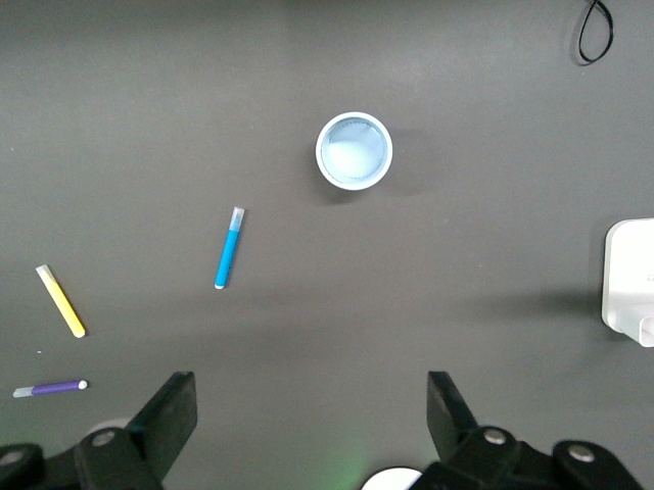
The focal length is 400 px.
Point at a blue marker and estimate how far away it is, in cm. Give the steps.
Pixel: (237, 216)
Edges: (218, 288), (239, 208)
Apparent span = √((239 − 218)² + (288 − 208)²) = 83 px
Physical span ≈ 13.1 cm
Depth = focal length × physical span / apparent span = 400 × 13.1 / 83 = 63.1 cm
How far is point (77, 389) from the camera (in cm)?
68.4
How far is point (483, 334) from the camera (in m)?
0.613
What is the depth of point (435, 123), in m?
0.546
